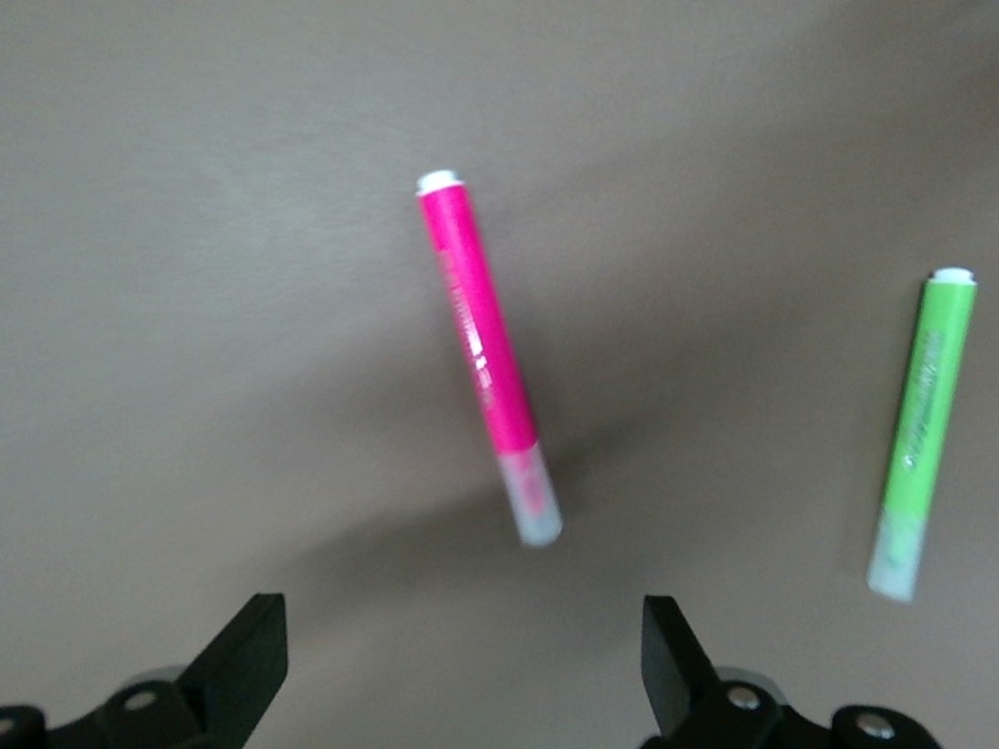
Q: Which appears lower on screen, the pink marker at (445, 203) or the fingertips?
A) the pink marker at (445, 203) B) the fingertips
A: B
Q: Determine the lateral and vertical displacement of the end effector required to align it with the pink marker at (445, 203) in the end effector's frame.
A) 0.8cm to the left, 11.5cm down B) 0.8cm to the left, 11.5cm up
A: B
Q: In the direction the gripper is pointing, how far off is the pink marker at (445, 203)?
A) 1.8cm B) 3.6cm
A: B
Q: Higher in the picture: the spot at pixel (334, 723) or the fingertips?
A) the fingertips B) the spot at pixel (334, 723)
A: A
